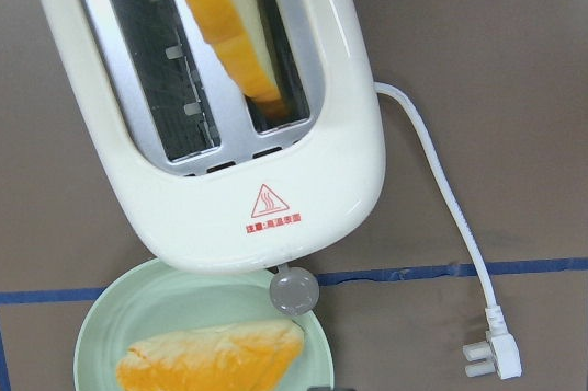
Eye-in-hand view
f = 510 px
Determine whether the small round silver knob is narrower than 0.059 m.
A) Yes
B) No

A

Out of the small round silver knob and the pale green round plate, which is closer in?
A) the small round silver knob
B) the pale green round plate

A

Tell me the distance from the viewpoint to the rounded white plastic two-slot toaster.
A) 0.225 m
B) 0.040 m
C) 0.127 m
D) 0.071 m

A

